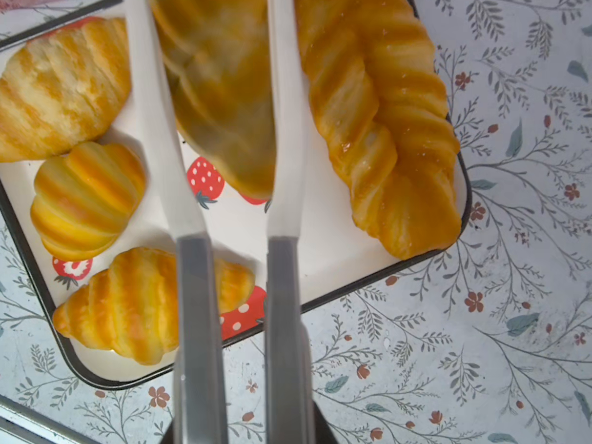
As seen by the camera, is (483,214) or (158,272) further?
(483,214)

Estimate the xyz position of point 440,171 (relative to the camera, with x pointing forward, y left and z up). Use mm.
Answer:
(260, -104, 35)

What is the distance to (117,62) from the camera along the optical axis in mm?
220

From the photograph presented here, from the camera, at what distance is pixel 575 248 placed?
1.102 feet

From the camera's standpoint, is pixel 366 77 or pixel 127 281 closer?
pixel 127 281

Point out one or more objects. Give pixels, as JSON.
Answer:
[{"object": "blurred croissant", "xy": [220, 73]}]

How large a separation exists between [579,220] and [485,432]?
0.20 metres

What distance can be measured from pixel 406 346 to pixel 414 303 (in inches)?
1.44

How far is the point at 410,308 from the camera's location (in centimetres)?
30.7

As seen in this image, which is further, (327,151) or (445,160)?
(327,151)

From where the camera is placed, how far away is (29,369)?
0.24 metres

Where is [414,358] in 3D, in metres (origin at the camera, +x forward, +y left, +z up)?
(0.309, -0.104, -0.116)

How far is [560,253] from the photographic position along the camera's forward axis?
33.3 centimetres

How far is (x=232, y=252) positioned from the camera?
270 millimetres

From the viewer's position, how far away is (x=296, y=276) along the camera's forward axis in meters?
0.07

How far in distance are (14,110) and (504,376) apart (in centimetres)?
44.7

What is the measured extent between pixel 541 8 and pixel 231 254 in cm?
33.2

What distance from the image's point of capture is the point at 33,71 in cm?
19.1
